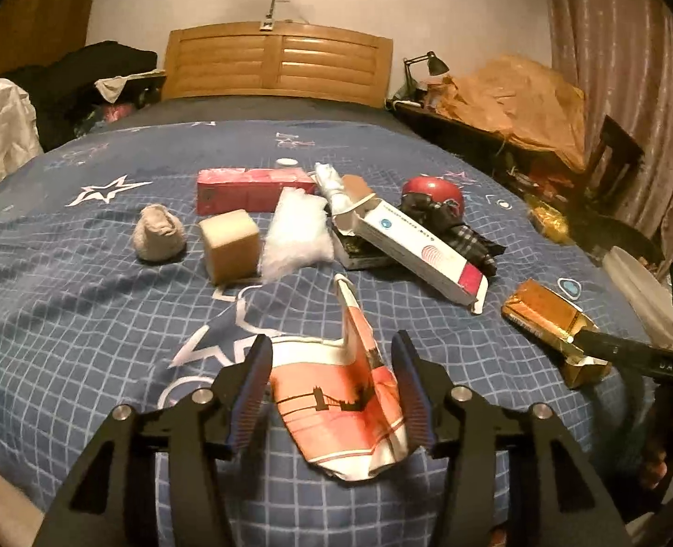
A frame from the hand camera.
Which has the lower depth value, point (427,490) or point (516,314)?
When point (427,490) and point (516,314) are compared by distance to the camera, the closer is point (427,490).
Could you estimate how far point (144,417) is from the camera? In centimetres, please.
The picture puts point (144,417) at a depth of 6.3 centimeters.
Length of the straight line joining point (144,417) and point (427,490)? In centimetres, please.
The 3D distance between point (144,417) and point (427,490) comes to 13.1 centimeters.
